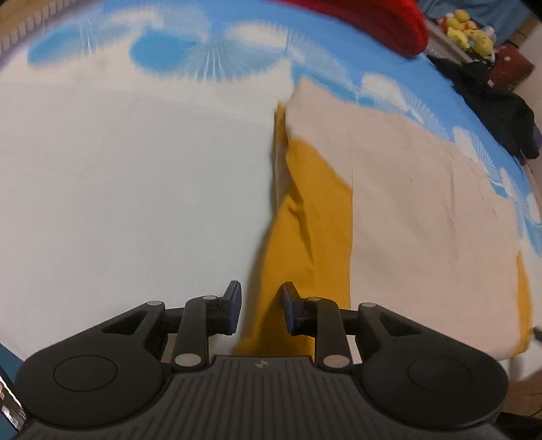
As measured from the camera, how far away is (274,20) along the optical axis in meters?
0.458

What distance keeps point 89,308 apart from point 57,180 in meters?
0.141

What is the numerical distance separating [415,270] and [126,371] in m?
0.258

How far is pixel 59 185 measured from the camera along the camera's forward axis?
7.76 inches

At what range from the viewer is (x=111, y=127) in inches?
9.38

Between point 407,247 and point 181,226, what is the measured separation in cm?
22.4

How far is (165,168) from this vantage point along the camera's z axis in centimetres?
23.9

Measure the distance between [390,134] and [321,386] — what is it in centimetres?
32.7

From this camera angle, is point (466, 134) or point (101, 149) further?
point (466, 134)

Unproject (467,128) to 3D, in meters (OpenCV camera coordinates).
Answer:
(0.653, -0.315, 0.575)

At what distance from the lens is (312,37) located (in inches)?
18.28

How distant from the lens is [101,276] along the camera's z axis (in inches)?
7.21

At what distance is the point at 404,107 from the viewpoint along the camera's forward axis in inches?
17.80

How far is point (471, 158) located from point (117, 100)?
2.551ft

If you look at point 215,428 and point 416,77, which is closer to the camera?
point 215,428

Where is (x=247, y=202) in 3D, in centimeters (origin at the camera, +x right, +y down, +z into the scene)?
(-1.8, -2.3, 25.0)

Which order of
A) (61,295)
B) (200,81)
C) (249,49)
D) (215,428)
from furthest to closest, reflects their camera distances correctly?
1. (249,49)
2. (200,81)
3. (61,295)
4. (215,428)

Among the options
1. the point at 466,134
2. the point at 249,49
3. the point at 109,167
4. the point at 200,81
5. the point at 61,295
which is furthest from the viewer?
the point at 466,134

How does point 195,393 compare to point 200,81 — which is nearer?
point 195,393

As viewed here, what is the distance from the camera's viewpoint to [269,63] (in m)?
0.362

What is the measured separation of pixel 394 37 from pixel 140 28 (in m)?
0.771

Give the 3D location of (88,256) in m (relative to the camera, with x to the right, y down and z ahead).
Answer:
(-0.158, 0.027, 0.186)

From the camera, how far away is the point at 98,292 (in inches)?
6.98
